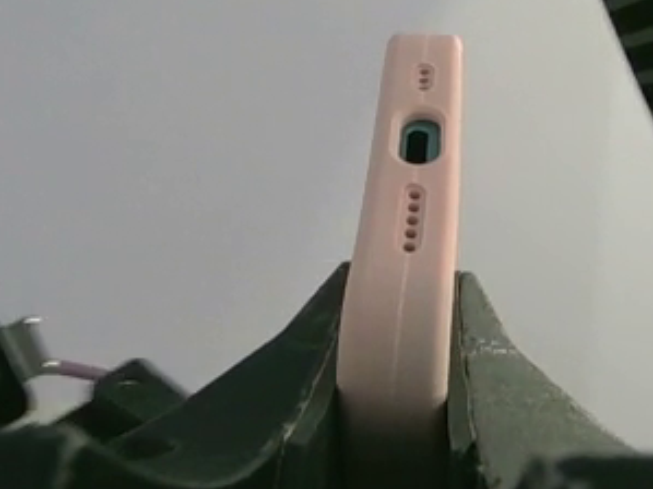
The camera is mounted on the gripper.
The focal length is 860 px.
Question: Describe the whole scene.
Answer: Two dark gripper jaws hold a pale pink case by its sides, with its edge showing an oval opening and rows of small holes. Behind it is a plain, light grey surface, with a dark striped area in the upper right corner. Part of some dark equipment with a purplish wire is visible at the lower left.

Question: Could you estimate how far the spot at pixel (193,90) is from the camera? Give it in centimeters.
Answer: 86.4 centimeters

Question: Which has the lower depth value, the spot at pixel (81,123) or the spot at pixel (337,289)?
Answer: the spot at pixel (337,289)

Question: How far back from the lens is the pink case located at (413,142)? Give it in centimeters.
Answer: 12.1 centimeters

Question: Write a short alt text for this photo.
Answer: A slim pink case with a port cutout and small round holes is gripped between two dark robot jaws against a pale grey background.

Question: Estimate how far from the lens the spot at pixel (571,284) is. Give it in centimeters.
Answer: 94.7 centimeters

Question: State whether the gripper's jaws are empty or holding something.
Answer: The jaws are holding an object between them.

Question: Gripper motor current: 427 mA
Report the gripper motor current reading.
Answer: 427 mA

